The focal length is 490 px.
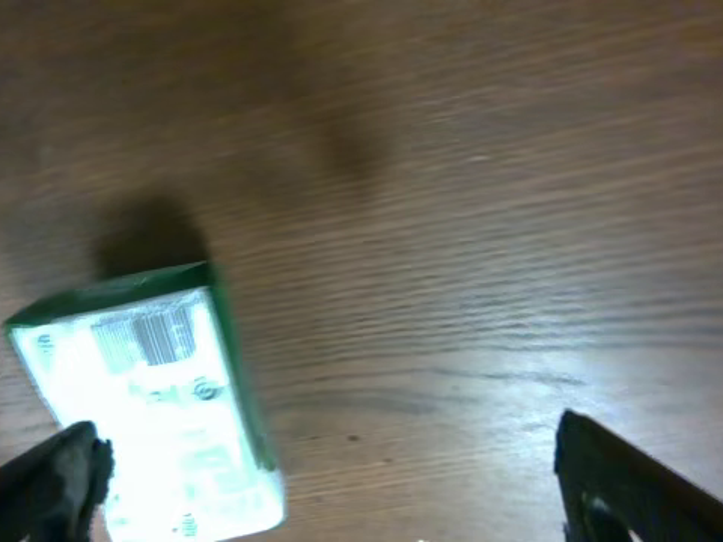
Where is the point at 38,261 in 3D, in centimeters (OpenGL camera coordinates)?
(-10.0, 0.3, -14.1)

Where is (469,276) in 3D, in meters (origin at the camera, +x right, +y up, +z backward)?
(0.032, -0.002, -0.153)

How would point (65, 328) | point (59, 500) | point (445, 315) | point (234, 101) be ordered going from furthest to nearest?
point (445, 315) > point (234, 101) > point (65, 328) > point (59, 500)

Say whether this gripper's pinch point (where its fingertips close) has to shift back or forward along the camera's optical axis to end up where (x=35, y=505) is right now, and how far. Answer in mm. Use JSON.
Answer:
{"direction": "back", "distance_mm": 26}

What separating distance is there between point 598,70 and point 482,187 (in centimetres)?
4.2

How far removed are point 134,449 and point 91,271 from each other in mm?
57

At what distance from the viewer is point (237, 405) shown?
4.86 inches

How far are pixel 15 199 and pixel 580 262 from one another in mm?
170

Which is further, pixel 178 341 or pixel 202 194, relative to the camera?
pixel 202 194

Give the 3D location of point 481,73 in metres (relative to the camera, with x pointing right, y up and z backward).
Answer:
(0.032, 0.053, -0.134)

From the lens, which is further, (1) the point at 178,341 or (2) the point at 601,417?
(2) the point at 601,417

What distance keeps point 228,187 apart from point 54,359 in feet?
0.21

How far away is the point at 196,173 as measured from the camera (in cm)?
13.6

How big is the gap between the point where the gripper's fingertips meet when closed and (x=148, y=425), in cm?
5.2

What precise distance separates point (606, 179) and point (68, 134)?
15.3 centimetres

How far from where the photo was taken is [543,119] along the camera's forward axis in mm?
139

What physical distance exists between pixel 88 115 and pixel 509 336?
143mm

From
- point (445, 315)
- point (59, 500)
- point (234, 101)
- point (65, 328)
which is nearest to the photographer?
point (59, 500)

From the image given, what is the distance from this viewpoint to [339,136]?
136 mm

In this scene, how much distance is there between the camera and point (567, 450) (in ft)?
0.31

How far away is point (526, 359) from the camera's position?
6.49 inches

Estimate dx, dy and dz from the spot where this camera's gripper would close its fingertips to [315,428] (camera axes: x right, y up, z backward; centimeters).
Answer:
(-0.6, -2.0, -7.4)

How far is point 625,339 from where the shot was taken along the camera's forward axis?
165 millimetres

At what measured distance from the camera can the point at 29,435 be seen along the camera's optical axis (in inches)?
6.39

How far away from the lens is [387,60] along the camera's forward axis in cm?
13.1

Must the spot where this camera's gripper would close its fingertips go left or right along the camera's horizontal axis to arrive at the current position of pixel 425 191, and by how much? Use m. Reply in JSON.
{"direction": "right", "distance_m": 0.028}

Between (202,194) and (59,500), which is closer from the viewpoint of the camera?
(59,500)
